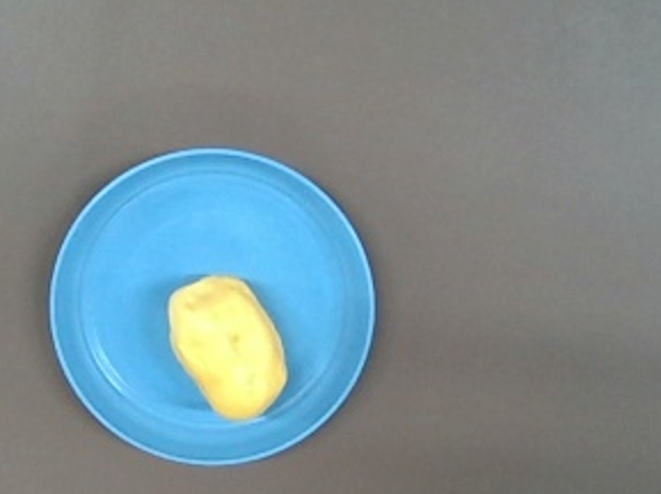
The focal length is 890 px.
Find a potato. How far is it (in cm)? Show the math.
Position in the image: (229, 348)
Edges: (190, 284), (267, 408)
Size in the image = √((267 − 190)² + (408 − 284)²) = 146 px
Physical size ≈ 8.7 cm
Depth = focal length × physical size / size in the image = 890 × 8.7 / 146 = 53.0 cm
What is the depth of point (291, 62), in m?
0.529
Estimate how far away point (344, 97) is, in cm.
53.3
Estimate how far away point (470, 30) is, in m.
0.524
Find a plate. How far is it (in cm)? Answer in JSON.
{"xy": [115, 266], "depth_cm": 55.2}
